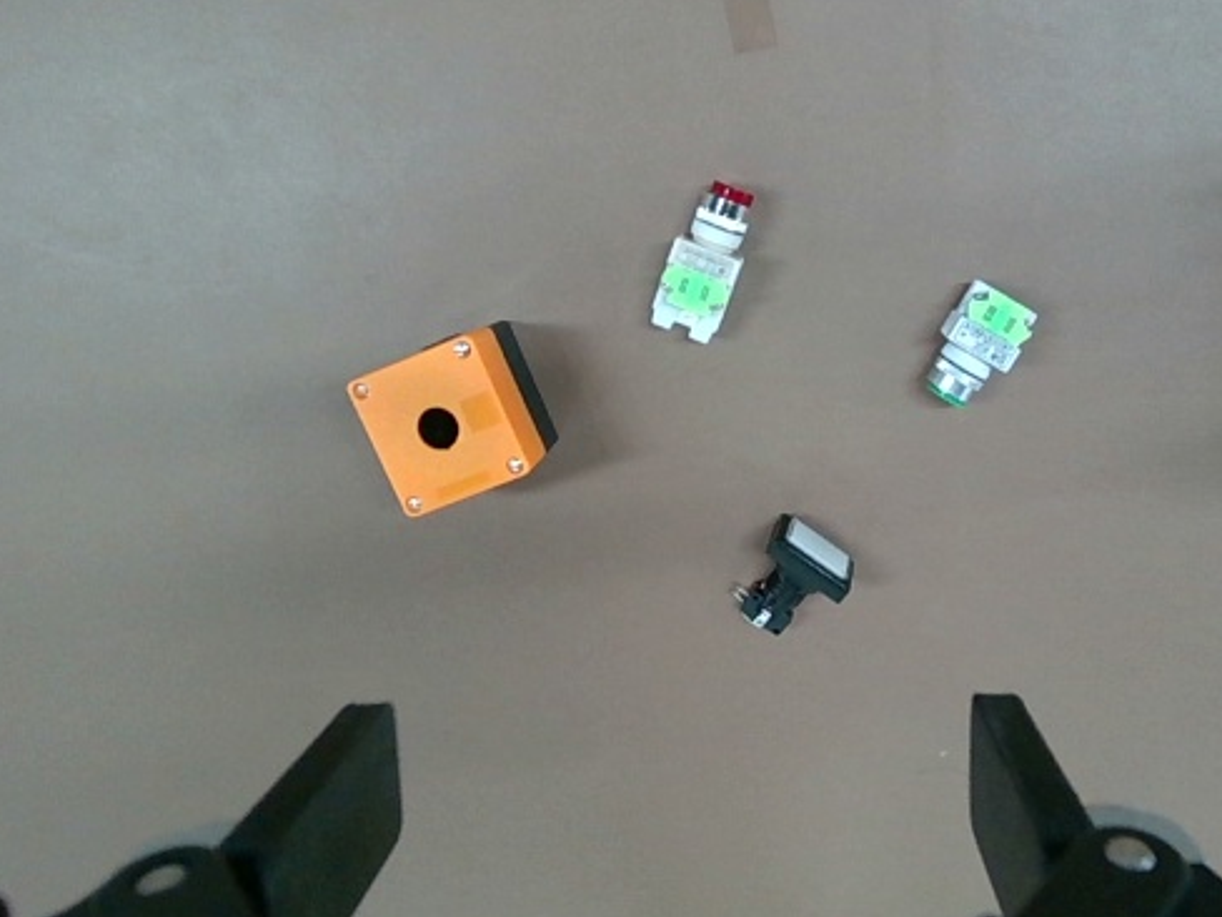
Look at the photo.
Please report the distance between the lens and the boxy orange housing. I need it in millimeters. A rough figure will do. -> 494
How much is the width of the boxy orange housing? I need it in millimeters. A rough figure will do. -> 85
